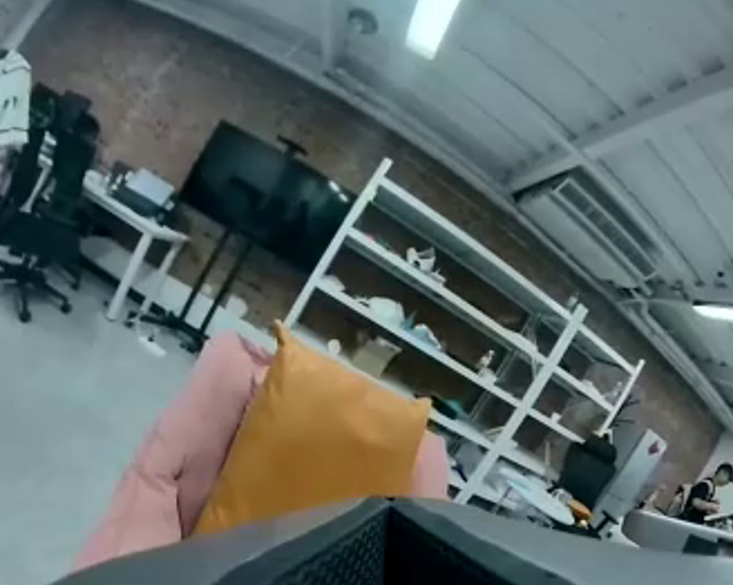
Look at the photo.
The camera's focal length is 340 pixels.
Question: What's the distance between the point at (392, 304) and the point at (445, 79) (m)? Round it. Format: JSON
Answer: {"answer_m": 1.9}

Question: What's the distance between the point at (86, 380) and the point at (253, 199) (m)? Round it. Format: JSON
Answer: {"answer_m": 1.7}

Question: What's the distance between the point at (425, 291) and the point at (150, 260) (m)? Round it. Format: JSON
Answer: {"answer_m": 2.5}

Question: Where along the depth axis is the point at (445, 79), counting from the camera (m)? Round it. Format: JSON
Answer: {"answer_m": 2.5}

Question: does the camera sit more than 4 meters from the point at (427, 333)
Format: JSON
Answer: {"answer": false}

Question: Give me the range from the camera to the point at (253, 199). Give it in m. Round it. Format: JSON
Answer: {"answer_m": 2.5}

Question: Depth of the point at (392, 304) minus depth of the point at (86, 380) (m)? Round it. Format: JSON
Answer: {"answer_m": 1.1}

